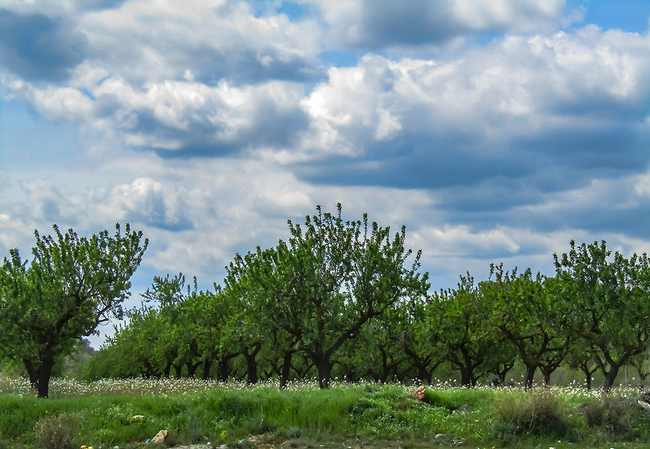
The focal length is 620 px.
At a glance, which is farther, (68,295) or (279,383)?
(279,383)

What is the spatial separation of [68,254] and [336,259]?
15.8m

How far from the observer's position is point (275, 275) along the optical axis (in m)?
37.7

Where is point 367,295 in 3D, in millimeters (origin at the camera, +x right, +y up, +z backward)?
(2438, -4087, -35250)

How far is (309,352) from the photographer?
36.8 meters

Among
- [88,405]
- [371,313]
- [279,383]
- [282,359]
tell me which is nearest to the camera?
[88,405]

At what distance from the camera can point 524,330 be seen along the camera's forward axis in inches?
1815

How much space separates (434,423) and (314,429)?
165 inches

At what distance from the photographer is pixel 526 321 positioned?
1725 inches

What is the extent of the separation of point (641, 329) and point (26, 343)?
3692cm

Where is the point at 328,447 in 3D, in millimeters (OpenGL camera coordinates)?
(115, -7042, -19438)

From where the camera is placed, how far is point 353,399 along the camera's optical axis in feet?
76.2

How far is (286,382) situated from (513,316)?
17029 millimetres

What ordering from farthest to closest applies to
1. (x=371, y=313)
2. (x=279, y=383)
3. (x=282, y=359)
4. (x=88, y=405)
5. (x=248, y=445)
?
(x=282, y=359)
(x=279, y=383)
(x=371, y=313)
(x=88, y=405)
(x=248, y=445)

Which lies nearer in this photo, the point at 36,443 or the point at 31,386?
the point at 36,443

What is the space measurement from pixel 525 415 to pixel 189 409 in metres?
12.1

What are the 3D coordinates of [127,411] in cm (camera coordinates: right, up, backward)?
(-744, -706, -2330)

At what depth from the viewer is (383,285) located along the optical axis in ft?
115

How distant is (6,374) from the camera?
70.9m

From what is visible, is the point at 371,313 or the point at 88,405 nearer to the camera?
the point at 88,405

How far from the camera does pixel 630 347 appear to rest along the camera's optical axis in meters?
39.6

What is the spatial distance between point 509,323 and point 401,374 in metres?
19.3

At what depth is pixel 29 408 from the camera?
79.7ft
